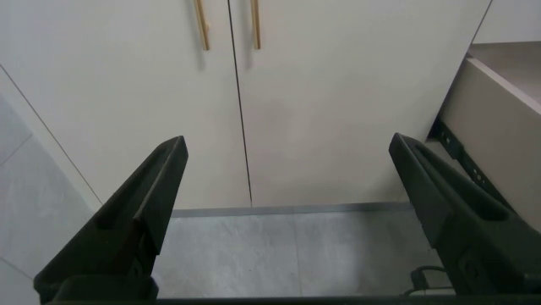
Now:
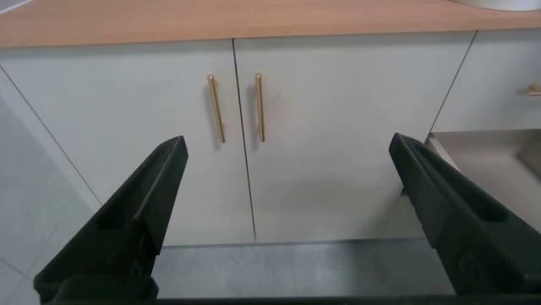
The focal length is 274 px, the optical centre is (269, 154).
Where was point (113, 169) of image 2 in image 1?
[75, 99]
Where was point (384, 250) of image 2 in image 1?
[399, 219]
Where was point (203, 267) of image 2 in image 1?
[192, 238]
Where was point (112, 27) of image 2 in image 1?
out of view
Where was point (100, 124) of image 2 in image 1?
[49, 25]
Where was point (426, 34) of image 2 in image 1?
out of view
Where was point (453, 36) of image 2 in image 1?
out of view
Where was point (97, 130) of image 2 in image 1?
[47, 35]
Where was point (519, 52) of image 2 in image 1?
out of view
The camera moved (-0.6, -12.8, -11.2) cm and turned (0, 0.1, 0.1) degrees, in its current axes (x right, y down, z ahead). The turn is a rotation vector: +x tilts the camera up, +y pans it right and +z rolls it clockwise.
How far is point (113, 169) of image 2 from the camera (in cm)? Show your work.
In image 1: (75, 99)
Lens distortion: small
Without the rotation = (75, 99) rotated by (0, -0.1, -0.1) degrees = (74, 99)
Disparity in y = 99 - 169 = -70 px
Pixels from centre = 99 - 154 = -55 px
Depth = (focal length * move down - pixels from centre * move ahead) / disparity = (274 * (-12.8) - (-55) * (-11.2)) / (-70) = (-3507.2 - 616) / (-70) = -4123.2 / (-70) = 58.9 cm
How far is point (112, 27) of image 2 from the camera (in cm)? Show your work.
In image 1: out of view, so can't triangulate
Estimated depth ~ 39.0 cm
